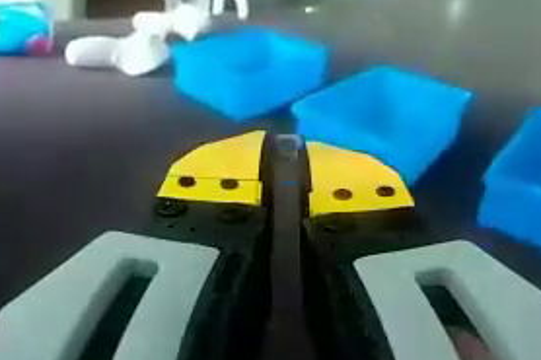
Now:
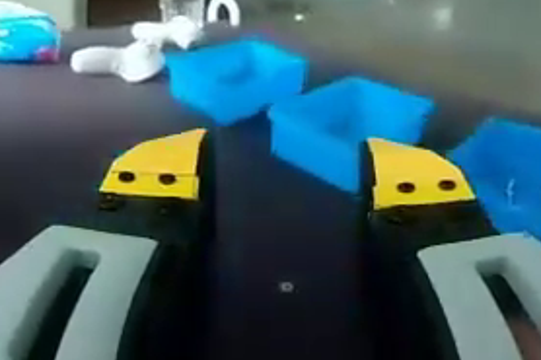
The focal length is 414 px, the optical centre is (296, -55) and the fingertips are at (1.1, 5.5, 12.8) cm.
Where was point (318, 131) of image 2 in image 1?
[347, 125]
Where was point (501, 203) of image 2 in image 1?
out of view
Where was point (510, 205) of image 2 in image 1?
out of view
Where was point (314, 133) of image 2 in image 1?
[344, 127]
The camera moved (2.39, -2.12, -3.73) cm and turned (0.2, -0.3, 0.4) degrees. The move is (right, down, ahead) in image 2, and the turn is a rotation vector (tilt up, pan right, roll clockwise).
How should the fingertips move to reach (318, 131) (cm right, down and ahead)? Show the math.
Match in image 1: (347, 125)
Lens distortion: large, but it has little effect on this depth
Corrected for the turn = (347, 125) rotated by (-0.2, 0.3, -0.4) degrees = (351, 126)
Parallax in x = 351 − 318 = 33 px
Pixels from centre = 351 − 296 = 55 px
Depth = (focal length × move right − pixels from centre × move ahead) / parallax = (414 × 2.39 − 55 × (-3.73)) / 33 = (989.46 − (-205.15)) / 33 = 1194.61 / 33 = 36.2 cm
Right of the camera ≈ 2.1 cm
Down from the camera ≈ 17.5 cm
From the fingertips = (right, down, depth) − fingertips = (2.1, 17.5, 36.2) − (1.1, 5.5, 12.8) = (1.0, 12.0, 23.4) cm
Is that point where the fingertips would close? no
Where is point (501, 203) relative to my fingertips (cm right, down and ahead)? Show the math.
Match in image 1: out of view, so can't triangulate
Estimated depth ≈ 24.5 cm
Right of the camera ≈ 15.9 cm
Down from the camera ≈ 20.0 cm
From the fingertips = (right, down, depth) − fingertips = (15.9, 20.0, 24.5) − (1.1, 5.5, 12.8) = (14.8, 14.5, 11.7) cm
Is that point where the fingertips would close? no
